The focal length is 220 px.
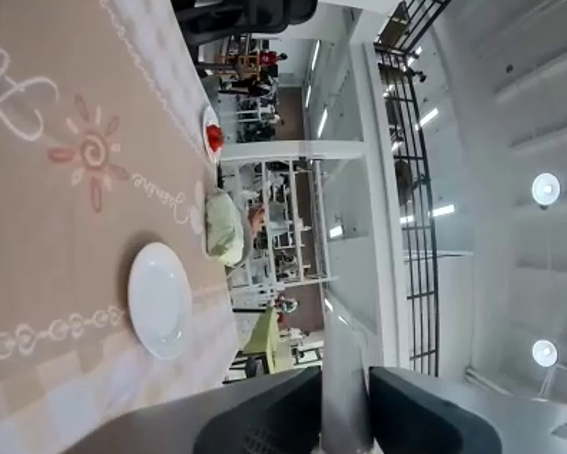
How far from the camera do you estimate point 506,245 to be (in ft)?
8.873

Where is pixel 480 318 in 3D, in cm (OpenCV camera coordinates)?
(417.4, 192.0, 309.2)

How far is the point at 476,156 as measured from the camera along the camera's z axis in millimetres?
3266

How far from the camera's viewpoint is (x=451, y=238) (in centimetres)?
383.5

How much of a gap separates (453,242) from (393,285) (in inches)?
88.34

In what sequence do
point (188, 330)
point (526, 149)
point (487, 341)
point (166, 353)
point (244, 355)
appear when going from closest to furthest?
point (166, 353) < point (188, 330) < point (244, 355) < point (526, 149) < point (487, 341)

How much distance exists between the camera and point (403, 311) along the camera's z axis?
9.663 feet

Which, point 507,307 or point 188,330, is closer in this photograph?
point 188,330

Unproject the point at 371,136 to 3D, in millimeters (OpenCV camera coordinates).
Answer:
(1330, -1499, 3204)

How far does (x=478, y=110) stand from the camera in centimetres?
305.5

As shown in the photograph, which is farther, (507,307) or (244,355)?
(507,307)

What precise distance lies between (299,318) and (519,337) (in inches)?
200.18

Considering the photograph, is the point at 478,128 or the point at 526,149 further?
the point at 478,128

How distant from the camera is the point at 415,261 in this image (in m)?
3.255

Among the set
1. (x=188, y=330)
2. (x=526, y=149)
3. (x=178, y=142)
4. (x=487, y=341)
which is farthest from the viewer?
(x=487, y=341)

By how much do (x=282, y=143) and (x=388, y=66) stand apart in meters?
2.766

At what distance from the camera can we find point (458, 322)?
122.73 inches

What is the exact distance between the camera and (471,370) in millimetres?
2873

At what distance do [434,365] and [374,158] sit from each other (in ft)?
13.554

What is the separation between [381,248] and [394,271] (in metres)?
0.432

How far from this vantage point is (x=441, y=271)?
129.36 inches

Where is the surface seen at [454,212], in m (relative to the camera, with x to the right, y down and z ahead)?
(3.649, -0.448, 3.752)

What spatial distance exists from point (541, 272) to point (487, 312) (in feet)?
4.897
